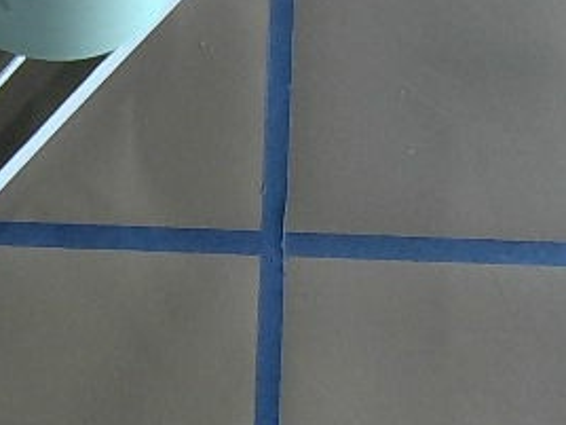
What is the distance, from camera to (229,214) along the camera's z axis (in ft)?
1.280

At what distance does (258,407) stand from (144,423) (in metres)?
0.045

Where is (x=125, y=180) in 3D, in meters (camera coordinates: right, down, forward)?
(-0.062, -0.012, 0.390)

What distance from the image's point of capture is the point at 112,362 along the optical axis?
1.250ft

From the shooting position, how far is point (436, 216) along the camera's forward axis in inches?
15.48

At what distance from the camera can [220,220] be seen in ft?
1.278

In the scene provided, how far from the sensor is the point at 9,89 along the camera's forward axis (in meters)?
0.391

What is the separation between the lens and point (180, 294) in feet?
1.265

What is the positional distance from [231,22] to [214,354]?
0.433 feet

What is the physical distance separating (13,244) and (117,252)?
0.132 feet

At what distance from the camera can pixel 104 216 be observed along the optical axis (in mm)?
388

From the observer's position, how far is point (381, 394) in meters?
0.384

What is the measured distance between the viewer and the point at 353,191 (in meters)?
0.393

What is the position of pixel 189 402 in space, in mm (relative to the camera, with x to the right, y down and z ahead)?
(-37, 74, 380)

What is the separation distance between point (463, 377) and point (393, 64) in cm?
12.8

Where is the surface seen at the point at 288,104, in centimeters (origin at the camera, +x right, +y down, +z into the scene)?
(0.2, -4.3, 39.6)

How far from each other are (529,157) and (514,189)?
14 millimetres

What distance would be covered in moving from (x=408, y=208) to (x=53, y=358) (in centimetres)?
15.2
